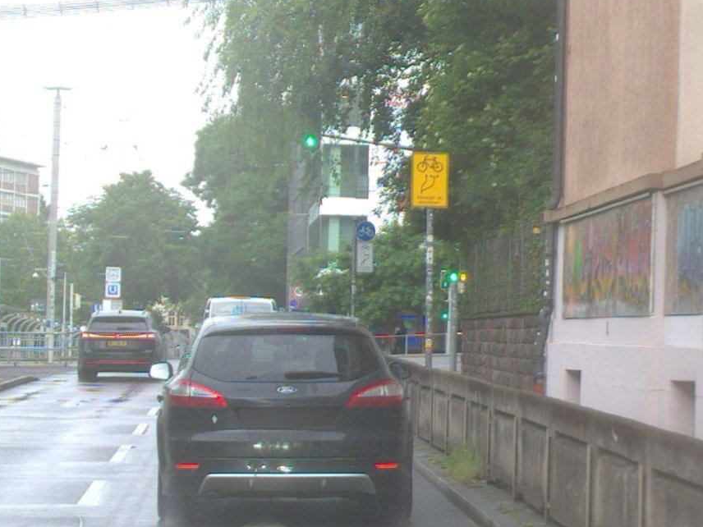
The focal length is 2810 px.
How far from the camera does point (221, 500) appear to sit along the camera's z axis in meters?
18.7

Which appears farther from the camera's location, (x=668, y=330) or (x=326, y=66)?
(x=326, y=66)

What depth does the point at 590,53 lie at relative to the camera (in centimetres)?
3598

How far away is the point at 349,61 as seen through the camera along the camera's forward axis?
51240 mm

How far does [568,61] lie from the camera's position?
127 feet

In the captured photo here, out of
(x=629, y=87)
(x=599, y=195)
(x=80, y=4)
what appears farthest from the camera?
(x=80, y=4)

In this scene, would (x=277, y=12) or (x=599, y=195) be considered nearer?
(x=599, y=195)

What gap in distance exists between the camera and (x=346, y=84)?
51.5 m

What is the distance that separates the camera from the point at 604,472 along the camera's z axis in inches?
651

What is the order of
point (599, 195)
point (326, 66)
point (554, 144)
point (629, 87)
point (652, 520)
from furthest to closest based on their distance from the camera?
point (326, 66), point (554, 144), point (599, 195), point (629, 87), point (652, 520)

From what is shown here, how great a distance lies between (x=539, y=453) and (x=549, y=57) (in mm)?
23827

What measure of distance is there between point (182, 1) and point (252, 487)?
2975 centimetres

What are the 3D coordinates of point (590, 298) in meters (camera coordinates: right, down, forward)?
(2.99, 0.43, 35.27)

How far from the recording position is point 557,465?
19147mm

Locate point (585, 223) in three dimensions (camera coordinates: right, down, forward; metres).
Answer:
(2.96, -0.50, 35.62)

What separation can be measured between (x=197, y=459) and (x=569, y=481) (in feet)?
8.23

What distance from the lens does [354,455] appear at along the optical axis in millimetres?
18684

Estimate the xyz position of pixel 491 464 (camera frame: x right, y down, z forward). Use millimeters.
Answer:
(1145, 1635, 23004)

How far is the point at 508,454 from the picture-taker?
22.9 meters

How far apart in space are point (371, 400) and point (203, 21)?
38.1 meters

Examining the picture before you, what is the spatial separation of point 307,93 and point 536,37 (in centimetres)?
1013

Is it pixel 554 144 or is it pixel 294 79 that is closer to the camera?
pixel 554 144

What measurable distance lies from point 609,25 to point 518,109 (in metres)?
8.94
